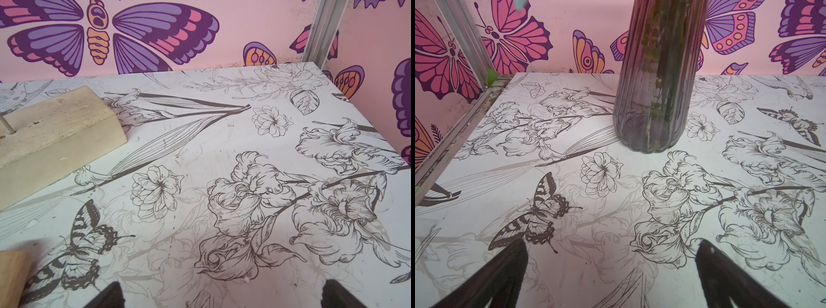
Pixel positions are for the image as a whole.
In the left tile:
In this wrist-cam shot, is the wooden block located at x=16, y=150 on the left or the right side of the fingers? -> Left.
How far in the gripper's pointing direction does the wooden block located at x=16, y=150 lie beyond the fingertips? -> About 12.0 centimeters.
